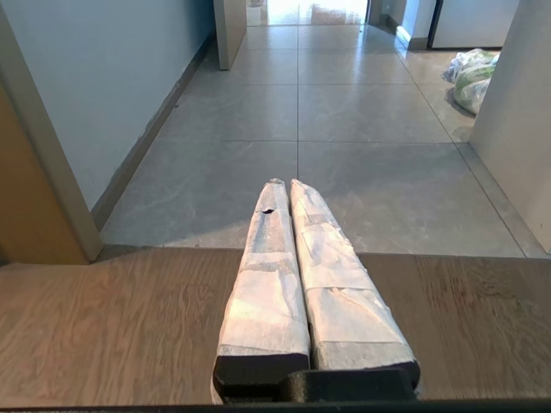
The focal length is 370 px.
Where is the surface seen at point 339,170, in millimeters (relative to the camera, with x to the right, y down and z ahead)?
(224, -127, 1361)

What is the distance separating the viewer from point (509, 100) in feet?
4.084

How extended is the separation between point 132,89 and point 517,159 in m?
1.304

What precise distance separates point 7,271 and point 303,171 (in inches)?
38.04

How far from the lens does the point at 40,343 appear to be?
816 millimetres

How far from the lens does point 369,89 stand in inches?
76.61

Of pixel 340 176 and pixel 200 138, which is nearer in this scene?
pixel 340 176

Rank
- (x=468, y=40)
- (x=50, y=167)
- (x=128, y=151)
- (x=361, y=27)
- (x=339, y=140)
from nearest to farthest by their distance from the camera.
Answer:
(x=50, y=167)
(x=128, y=151)
(x=339, y=140)
(x=468, y=40)
(x=361, y=27)

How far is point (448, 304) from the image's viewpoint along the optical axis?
91.2 centimetres

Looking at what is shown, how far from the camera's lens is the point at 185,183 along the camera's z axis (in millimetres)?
1301

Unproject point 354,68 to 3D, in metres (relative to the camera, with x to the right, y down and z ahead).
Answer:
(0.450, -0.793, 2.193)

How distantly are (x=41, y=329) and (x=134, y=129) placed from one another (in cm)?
77.5

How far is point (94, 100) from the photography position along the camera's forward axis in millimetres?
1081

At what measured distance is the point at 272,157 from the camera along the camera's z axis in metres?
1.434

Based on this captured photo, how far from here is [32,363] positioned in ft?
2.561

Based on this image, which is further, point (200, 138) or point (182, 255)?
point (200, 138)

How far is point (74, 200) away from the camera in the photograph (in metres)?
0.913

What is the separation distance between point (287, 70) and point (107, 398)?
1.917 meters

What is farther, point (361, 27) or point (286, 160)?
point (361, 27)

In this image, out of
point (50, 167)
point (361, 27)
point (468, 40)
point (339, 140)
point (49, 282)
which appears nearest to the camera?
point (50, 167)

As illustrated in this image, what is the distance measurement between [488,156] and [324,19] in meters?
2.221

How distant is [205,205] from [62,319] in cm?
52.1

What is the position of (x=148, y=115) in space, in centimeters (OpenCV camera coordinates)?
(-52.3, -37.1, 150.6)
